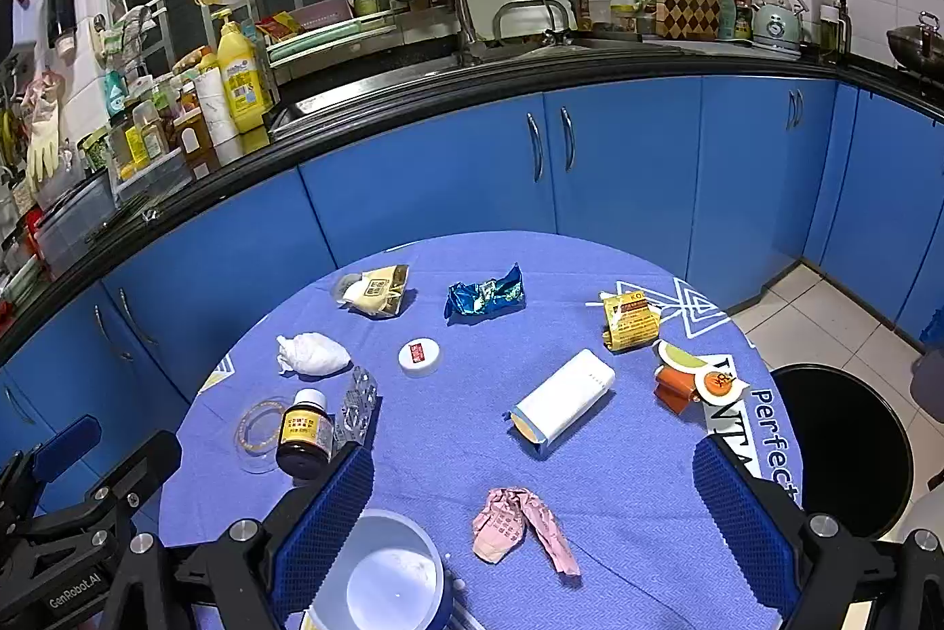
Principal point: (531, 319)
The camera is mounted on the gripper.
> If the camera's axes are x right, y down, z forward, what are the coordinates of the yellow packet relative to the camera, in cm?
(8.2, -0.4, 34.8)
> Hey, could you tell me where the white cup sits relative to the gripper camera? Give me x, y, z in cm, with the axes defined as x right, y down, z forward.
(-9.0, 16.4, 21.8)
> Suppose the camera sits at the origin with axes x right, y down, z forward. Where, in cm, is the crumpled pink wrapper?
(-1.7, 12.1, 24.0)
